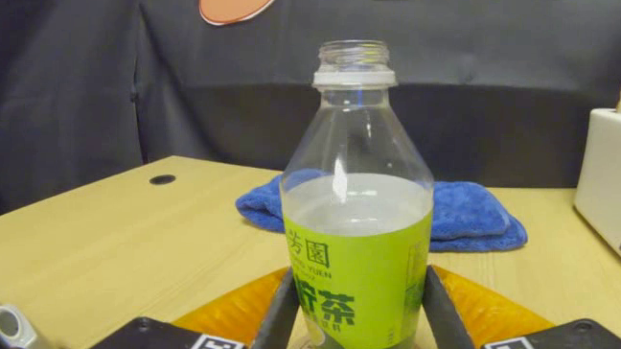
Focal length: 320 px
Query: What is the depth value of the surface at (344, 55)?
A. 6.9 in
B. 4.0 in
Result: B
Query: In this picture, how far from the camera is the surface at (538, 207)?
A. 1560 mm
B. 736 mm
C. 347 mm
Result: C
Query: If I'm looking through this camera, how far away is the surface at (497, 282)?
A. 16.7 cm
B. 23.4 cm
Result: B
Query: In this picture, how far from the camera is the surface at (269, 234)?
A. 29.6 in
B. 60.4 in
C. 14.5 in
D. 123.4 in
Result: C
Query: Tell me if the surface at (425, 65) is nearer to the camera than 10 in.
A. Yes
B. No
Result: B
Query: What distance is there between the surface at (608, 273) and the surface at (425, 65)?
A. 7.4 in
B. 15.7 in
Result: B
